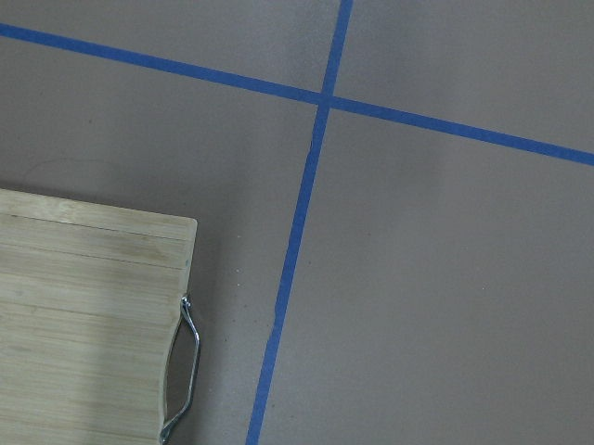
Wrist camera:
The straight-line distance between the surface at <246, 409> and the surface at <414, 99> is 11.7 inches.
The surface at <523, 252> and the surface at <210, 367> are 11.2 inches apart.
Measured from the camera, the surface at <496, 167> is 14.5 inches away.
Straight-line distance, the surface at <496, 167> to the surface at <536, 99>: 2.7 inches.
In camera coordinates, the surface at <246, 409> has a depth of 14.1 inches.
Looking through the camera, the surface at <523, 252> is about 14.5 inches away.
